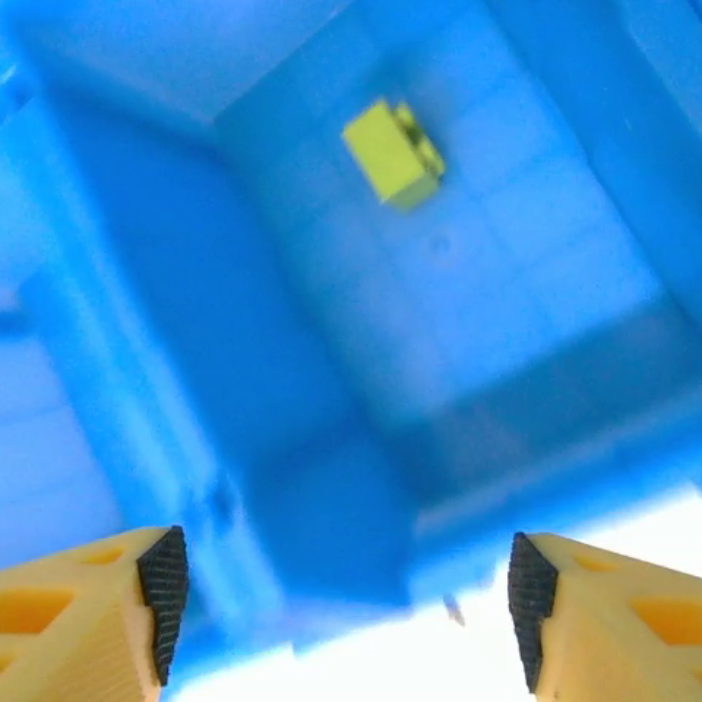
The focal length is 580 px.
In the gripper's forward direction, the gap from the tips to the lime green square lego at 397,157 measures 15.8 centimeters.
Measured left/right from the fingertips, the lime green square lego at 397,157 sits 1.8 centimeters right.
